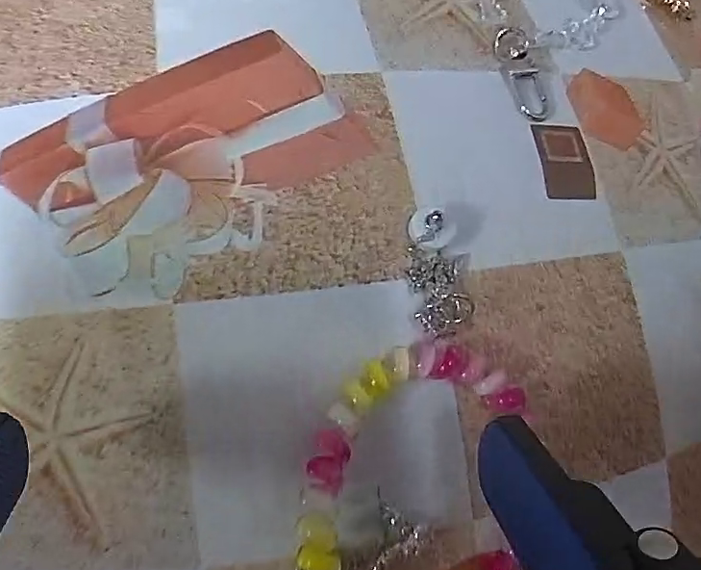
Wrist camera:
Operator: For my depth test, please say which of the spot at (x=449, y=4) and the spot at (x=280, y=257) is the farther object.
Robot: spot at (x=449, y=4)
Operator: i need the depth for the spot at (x=623, y=38)
Answer in cm. Number only.
Robot: 20.1
Operator: The spot at (x=106, y=398) — depth? Answer in cm. Number only.
Robot: 12.9
